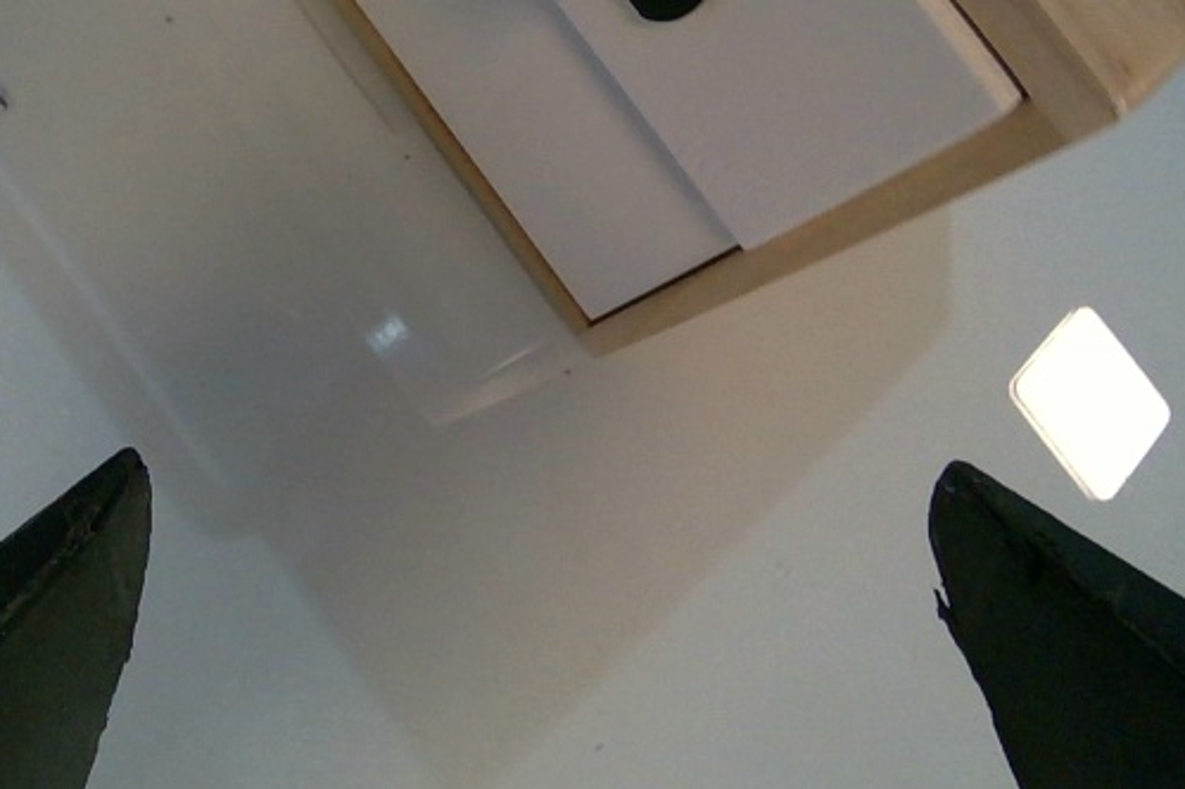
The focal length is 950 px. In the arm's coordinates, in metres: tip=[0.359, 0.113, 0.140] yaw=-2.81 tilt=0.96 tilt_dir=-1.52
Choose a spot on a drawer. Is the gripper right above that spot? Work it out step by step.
Drawer: pixel (647, 148)
Spot straight below the gripper: (208, 594)
Error right in the picture: about 0.082 m
Error up in the picture: about 0.109 m
Picture right, in the arm's axes = (cos(yaw), sin(yaw)) = (cos(-2.81), sin(-2.81)) = (-0.946, -0.326)
Picture up, in the arm's axes = (-sin(yaw), cos(yaw)) = (0.326, -0.946)
Move = error right * picture right + error up * picture up = 0.082 * (-0.946, -0.326) + 0.109 * (0.326, -0.946) = (-0.042, -0.130) m
Target = tip + move = (0.359, 0.113) + (-0.042, -0.130) = (0.317, -0.017) m
Distance to move = sqrt((-0.042)^2 + (-0.130)^2) = 0.137 m
Lined up (within 0.02 m)? 0.137 >= 0.02, so no
